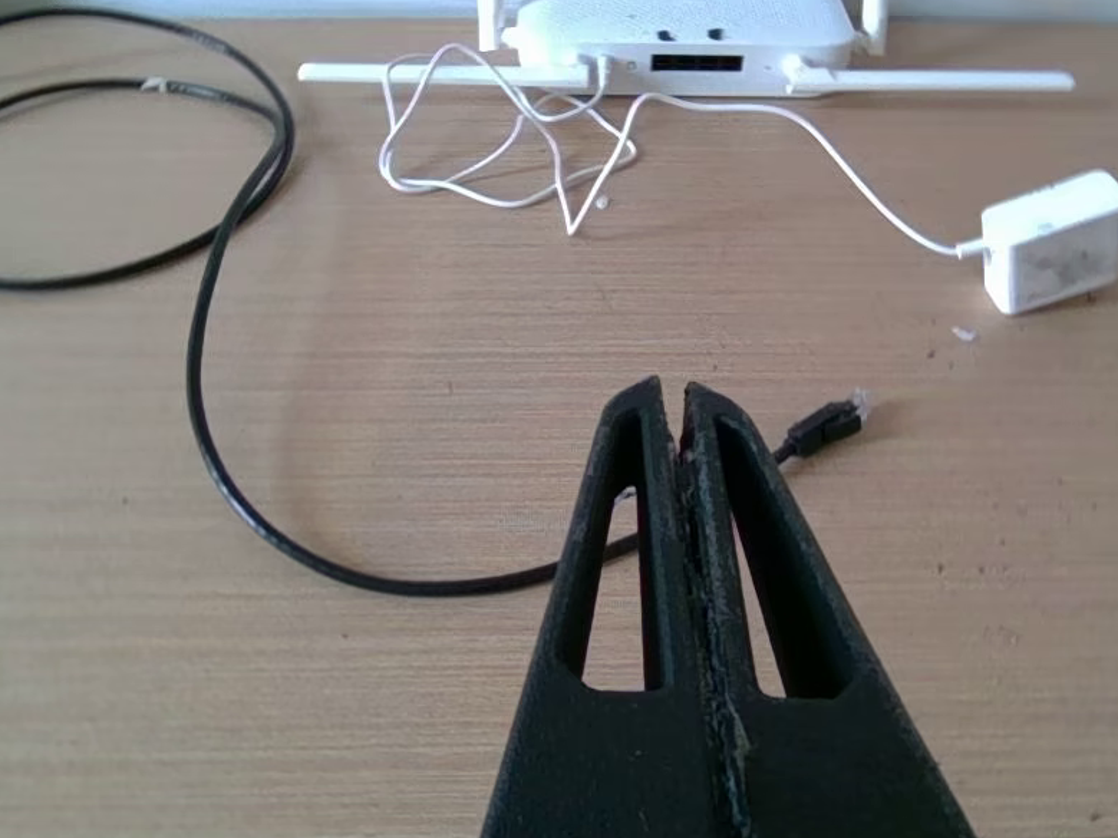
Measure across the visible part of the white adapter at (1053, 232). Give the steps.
Actual size ≈ 5.4 cm
Opposite edges: (1038, 189), (1076, 298)
Size in pixels = √((1076 - 1038)² + (298 - 189)²) = 115 px
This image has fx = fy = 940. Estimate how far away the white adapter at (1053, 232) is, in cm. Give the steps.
Depth = focal length × actual size / size in pixels = 940 × 5.4 / 115 = 44.1 cm
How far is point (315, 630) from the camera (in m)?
0.33
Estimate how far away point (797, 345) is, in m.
0.43
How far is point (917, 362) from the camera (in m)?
0.42
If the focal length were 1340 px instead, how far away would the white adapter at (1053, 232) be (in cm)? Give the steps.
Depth = focal length × actual size / size in pixels = 1340 × 5.4 / 115 = 62.9 cm
